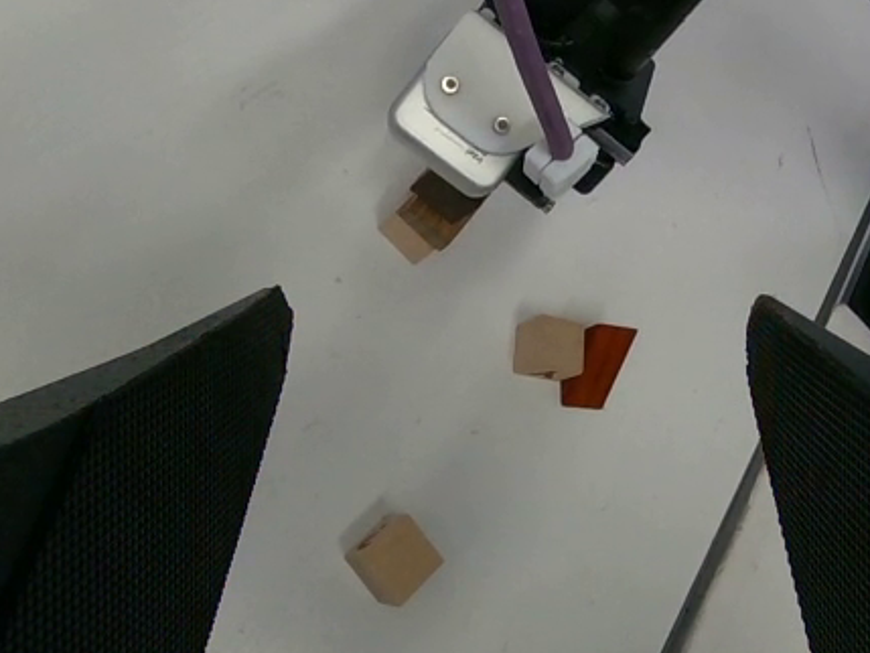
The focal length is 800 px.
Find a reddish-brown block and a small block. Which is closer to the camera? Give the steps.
Reddish-brown block: at (609, 345), depth ≈ 46.5 cm
Small block: at (396, 558), depth ≈ 37.4 cm
Comparison: 37.4 < 46.5
Answer: small block
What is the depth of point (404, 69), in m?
0.496
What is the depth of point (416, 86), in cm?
24.5
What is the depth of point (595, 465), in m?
0.472
